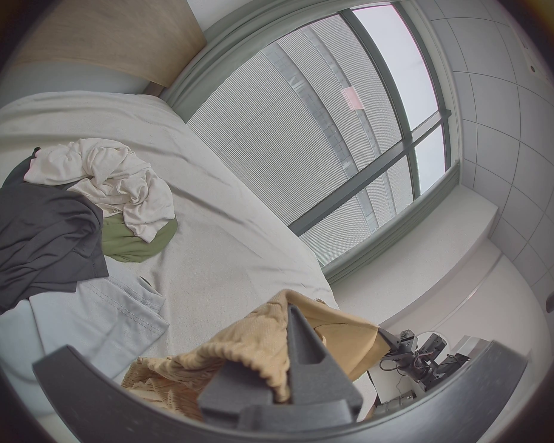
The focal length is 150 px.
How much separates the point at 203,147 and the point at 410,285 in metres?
2.45

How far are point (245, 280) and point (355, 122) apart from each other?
4.903 feet

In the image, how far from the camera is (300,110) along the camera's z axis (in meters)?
1.04

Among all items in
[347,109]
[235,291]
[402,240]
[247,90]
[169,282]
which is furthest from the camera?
[402,240]

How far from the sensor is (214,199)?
0.59 m

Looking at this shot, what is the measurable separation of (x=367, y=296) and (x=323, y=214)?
122.6 centimetres

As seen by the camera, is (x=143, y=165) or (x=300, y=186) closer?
(x=143, y=165)

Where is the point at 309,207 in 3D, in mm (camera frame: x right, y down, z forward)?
(325, -145, 1536)

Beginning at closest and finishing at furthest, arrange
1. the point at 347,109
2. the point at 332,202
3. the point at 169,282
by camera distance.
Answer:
the point at 169,282, the point at 347,109, the point at 332,202

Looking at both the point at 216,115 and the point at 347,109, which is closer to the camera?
the point at 216,115

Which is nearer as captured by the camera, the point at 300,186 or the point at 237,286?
the point at 237,286

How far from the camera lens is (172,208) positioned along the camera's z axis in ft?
1.12

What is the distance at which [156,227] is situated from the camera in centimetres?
26.9

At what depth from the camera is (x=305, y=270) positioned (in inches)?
39.47

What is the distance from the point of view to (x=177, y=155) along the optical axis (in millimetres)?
532

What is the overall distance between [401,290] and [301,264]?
1493 mm

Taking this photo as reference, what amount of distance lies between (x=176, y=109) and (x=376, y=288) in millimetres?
2619

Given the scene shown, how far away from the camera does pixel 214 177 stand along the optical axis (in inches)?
28.61

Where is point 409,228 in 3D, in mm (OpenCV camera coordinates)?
(1764, 88, 1675)

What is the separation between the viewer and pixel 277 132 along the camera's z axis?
1.10 m

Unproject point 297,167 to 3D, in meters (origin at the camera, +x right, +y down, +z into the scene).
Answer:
(0.175, -0.463, 1.288)

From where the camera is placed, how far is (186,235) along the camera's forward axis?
0.36 metres

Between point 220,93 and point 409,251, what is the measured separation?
8.449ft
